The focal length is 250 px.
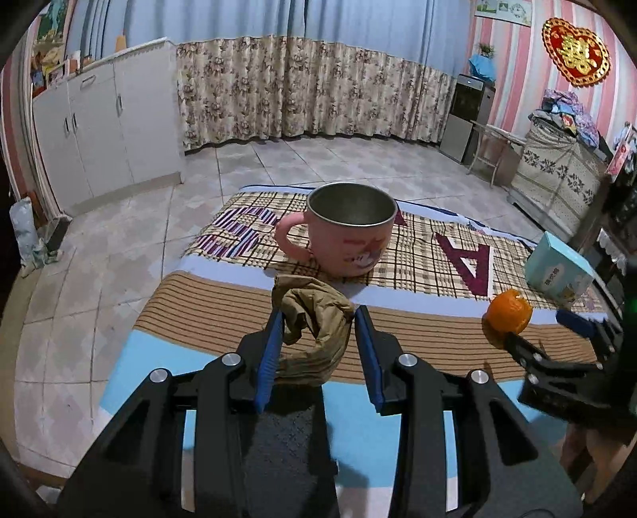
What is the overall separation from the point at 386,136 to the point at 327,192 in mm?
2577

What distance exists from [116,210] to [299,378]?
1.544 meters

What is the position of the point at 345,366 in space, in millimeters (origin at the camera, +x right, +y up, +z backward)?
(20, -83, -168)

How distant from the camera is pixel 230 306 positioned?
19.6cm

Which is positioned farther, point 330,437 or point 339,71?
point 339,71

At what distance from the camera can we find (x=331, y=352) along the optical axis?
0.101 meters

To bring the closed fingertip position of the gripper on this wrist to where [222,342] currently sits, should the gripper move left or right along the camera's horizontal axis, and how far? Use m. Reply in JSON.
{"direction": "left", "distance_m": 0.072}

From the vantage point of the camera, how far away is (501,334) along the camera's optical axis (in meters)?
0.185

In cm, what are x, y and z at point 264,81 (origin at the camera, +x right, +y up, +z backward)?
(-42.5, 136.8, -158.8)

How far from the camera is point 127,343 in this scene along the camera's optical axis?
14.8 centimetres

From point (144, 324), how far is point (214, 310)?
67 millimetres

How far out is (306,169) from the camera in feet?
5.174

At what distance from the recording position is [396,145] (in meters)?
2.308

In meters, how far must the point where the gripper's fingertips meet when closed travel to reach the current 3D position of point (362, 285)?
0.106

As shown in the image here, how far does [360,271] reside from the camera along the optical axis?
0.716 ft

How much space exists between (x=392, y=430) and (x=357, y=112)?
2494mm

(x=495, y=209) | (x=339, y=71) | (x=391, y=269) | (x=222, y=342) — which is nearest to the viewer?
(x=222, y=342)

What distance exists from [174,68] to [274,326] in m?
1.570

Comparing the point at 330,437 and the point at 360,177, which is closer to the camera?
the point at 330,437

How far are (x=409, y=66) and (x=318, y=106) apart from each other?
1.100 m

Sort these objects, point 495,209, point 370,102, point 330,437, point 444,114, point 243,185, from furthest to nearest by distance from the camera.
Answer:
point 444,114
point 370,102
point 495,209
point 243,185
point 330,437

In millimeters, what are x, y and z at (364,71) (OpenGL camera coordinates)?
(425, 1682, -1804)

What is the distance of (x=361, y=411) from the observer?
142mm

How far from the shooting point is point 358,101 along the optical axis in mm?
2020

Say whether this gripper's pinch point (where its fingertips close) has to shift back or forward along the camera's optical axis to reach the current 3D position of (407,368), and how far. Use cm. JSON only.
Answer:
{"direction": "back", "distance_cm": 6.5}

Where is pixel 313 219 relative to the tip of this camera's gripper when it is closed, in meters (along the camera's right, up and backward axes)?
(-0.003, 0.061, -0.064)

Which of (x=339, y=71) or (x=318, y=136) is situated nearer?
(x=339, y=71)
